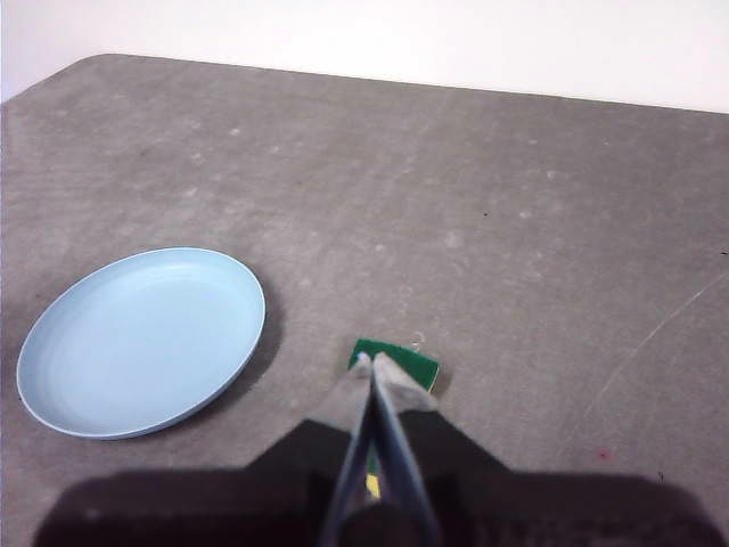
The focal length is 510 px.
<question>As seen in the photo, which lies farther from the camera: the point at (359, 413) or the point at (177, 41)?
1: the point at (177, 41)
2: the point at (359, 413)</question>
<answer>1</answer>
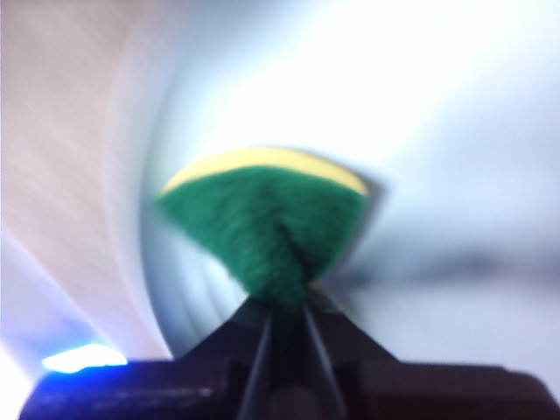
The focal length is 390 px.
<question>As seen in the photo, which lies farther from the camera: the point at (315, 328) or the point at (254, 186)?
1: the point at (254, 186)
2: the point at (315, 328)</question>
<answer>1</answer>
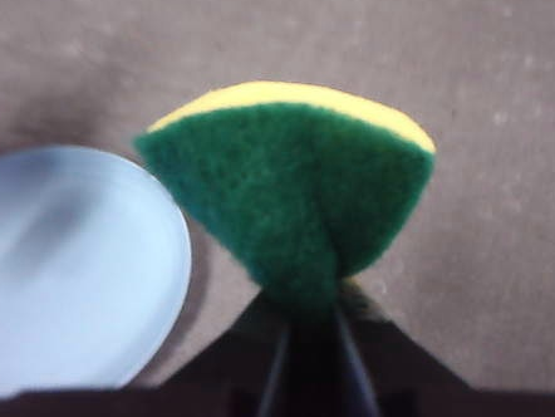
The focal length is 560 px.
<question>As seen in the photo, which lies farther from the camera: the point at (516, 162) or the point at (347, 135)?
1: the point at (347, 135)
2: the point at (516, 162)</question>
<answer>2</answer>
